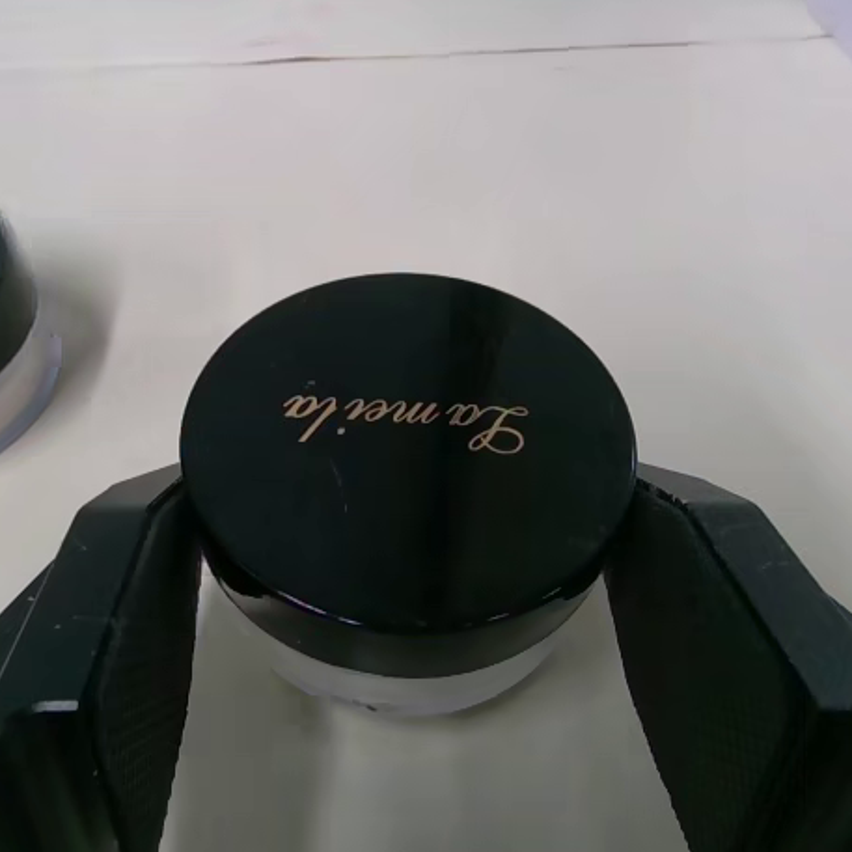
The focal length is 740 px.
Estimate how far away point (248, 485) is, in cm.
8.0
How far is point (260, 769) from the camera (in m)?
0.092
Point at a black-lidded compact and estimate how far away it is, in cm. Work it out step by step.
Position in the image: (409, 483)
Edges: (196, 386), (590, 583)
Size in pixels = √((590 - 196)² + (583 - 386)²) = 441 px
True size ≈ 4.9 cm
Distance from the camera = focal length × true size / size in pixels = 740 × 4.9 / 441 = 8.2 cm
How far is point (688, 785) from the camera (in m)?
0.071
